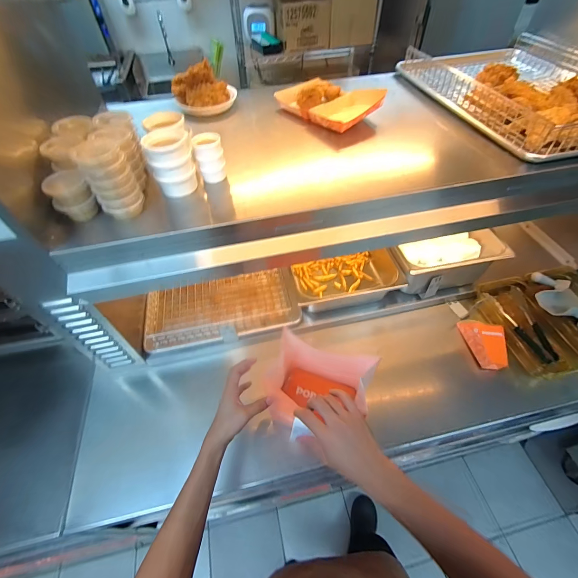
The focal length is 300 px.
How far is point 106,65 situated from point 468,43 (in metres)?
2.267

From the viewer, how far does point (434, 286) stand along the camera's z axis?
2.914 feet

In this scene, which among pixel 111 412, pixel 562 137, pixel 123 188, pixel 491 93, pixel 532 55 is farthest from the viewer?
pixel 532 55

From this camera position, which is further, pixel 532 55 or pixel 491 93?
pixel 532 55

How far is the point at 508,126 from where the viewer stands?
2.267 feet

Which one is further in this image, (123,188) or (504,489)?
(504,489)

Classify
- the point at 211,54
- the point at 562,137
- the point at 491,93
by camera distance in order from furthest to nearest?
1. the point at 211,54
2. the point at 491,93
3. the point at 562,137

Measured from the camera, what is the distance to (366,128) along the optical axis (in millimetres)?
797

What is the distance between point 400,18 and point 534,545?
262.3 cm

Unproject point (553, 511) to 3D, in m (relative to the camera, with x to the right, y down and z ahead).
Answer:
(1.100, 0.926, 1.257)

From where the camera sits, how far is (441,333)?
0.939 metres

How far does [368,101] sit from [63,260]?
815mm

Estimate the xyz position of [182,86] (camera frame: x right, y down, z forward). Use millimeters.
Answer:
(-290, -555, 825)

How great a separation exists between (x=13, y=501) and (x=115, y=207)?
3.567 feet

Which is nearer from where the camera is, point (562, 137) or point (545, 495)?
point (562, 137)

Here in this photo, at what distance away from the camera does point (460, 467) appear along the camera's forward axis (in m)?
1.360

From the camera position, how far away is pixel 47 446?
1.025m

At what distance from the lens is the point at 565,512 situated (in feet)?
4.099

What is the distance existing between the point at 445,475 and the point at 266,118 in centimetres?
163.2

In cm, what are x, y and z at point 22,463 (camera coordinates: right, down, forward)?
(-88.5, 57.8, 100.1)

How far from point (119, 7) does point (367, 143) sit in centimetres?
210.9

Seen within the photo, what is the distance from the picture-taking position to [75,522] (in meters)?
0.648

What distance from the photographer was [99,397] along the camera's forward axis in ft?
2.634
